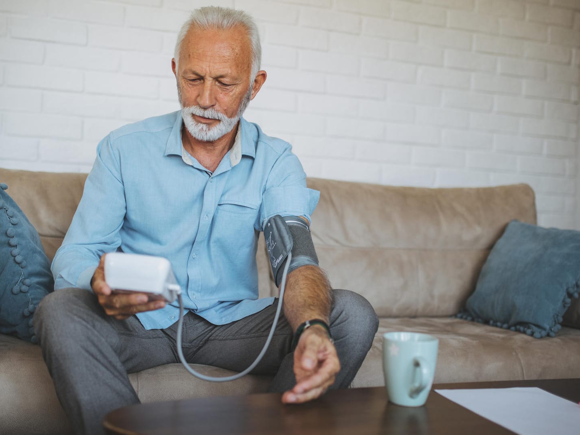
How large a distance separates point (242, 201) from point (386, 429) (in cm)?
79

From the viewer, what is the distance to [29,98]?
2.05m

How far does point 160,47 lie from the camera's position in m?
2.18

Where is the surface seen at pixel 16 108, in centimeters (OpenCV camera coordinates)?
(-96, -39, 204)

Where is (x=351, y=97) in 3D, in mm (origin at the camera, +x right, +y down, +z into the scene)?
(256, -500, 2454)

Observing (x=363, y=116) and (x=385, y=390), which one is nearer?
(x=385, y=390)

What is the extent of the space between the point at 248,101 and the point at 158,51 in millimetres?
802

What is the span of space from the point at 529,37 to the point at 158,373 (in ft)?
7.60

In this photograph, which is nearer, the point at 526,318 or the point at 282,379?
the point at 282,379

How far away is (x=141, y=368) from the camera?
1303mm

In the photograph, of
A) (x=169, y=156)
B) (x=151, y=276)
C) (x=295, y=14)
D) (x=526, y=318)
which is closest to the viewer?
(x=151, y=276)

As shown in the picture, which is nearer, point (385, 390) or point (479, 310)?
point (385, 390)

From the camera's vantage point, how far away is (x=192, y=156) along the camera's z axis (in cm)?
149

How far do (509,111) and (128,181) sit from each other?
1946mm

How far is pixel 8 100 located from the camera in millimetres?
2033

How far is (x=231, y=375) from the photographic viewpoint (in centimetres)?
134

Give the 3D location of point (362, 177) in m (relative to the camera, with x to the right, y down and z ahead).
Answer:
(0.30, -0.17, 2.48)

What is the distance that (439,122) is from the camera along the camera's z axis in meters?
2.60

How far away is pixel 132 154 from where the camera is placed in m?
1.43

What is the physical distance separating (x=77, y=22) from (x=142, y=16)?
0.23 m

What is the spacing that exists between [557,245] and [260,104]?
3.91 ft

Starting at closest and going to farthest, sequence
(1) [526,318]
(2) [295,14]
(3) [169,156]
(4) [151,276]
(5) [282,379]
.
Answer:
(4) [151,276], (5) [282,379], (3) [169,156], (1) [526,318], (2) [295,14]

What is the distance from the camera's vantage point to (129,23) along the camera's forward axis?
215 cm
